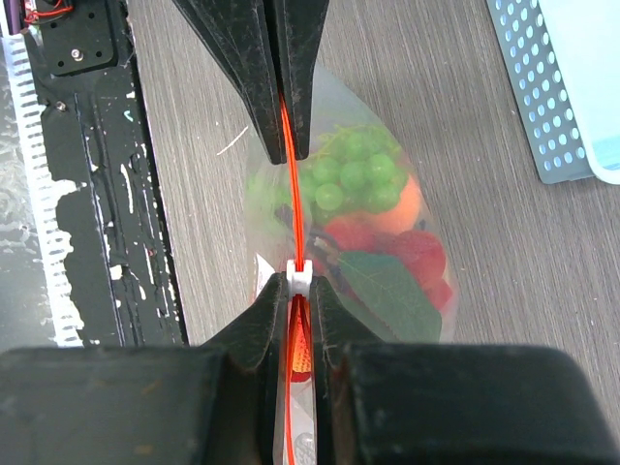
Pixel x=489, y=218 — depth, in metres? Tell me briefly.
The camera sees pixel x=489, y=218 at a depth of 0.350 m.

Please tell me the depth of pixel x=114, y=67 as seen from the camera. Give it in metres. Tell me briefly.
Along the camera's viewing axis, pixel x=114, y=67 is 0.380 m out.

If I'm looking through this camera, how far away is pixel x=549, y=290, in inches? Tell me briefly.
Along the camera's viewing axis, pixel x=549, y=290 is 13.6 in out.

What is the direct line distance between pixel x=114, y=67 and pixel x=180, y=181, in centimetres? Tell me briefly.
As the crow flies, pixel x=114, y=67 to pixel x=180, y=181 is 13.6 cm.

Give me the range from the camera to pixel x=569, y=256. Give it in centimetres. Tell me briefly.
The distance between the lens and pixel x=569, y=256 is 34.4 cm.

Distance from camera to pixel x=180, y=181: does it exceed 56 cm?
nope

